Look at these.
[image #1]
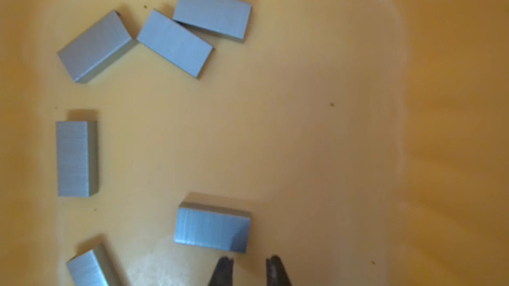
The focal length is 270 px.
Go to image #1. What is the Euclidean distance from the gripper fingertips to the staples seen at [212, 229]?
17 millimetres

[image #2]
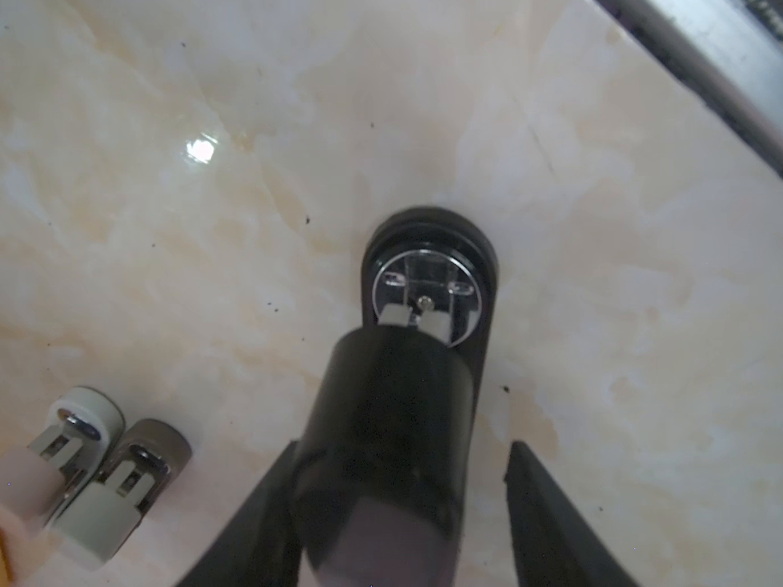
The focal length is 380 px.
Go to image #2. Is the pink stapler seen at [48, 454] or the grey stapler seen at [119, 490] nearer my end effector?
the grey stapler

